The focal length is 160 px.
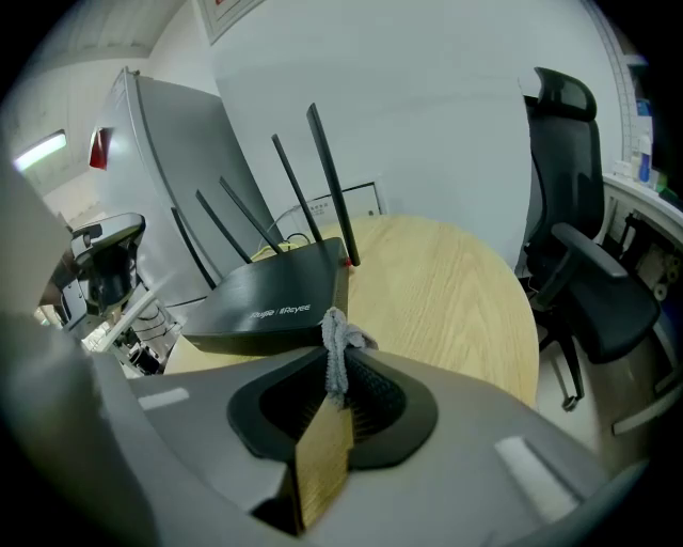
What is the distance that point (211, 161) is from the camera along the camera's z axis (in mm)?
420

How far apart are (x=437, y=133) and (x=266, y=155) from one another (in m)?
0.486

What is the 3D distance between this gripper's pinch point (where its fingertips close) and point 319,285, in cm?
5.8

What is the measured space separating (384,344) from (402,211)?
0.411m

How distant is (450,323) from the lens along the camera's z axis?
0.369 ft

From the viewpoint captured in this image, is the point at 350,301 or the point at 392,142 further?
the point at 392,142

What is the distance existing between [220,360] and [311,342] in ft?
0.430

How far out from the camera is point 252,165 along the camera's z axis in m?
0.444

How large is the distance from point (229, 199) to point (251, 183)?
198 mm

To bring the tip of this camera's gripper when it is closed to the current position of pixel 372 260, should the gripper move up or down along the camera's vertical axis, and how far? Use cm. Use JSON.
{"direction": "up", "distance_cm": 6.7}

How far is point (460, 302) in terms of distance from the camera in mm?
124

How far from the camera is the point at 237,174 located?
55.5cm

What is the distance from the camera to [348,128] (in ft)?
1.088

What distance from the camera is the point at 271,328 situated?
0.398 ft

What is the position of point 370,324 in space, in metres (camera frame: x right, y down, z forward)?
(0.027, 0.050, 0.140)

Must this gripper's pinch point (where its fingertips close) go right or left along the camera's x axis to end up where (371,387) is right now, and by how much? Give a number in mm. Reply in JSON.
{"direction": "right", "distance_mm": 23}

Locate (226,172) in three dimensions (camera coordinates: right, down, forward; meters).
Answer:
(-0.449, -0.380, 0.496)

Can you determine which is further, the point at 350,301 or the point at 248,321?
the point at 350,301

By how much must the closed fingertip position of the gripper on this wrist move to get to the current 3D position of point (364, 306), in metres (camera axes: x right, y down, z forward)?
(0.031, -0.015, 0.057)

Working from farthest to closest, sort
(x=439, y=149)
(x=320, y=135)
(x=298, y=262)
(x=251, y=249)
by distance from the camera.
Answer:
(x=251, y=249), (x=439, y=149), (x=298, y=262), (x=320, y=135)

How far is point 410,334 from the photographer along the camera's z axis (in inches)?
4.67

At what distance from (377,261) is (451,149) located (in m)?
0.366

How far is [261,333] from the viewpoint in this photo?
122mm

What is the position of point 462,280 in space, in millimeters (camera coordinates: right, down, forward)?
(125, 11, 143)

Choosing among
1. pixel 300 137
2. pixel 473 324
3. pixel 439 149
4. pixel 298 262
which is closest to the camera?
pixel 473 324

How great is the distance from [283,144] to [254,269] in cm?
39.8

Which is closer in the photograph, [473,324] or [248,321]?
[473,324]
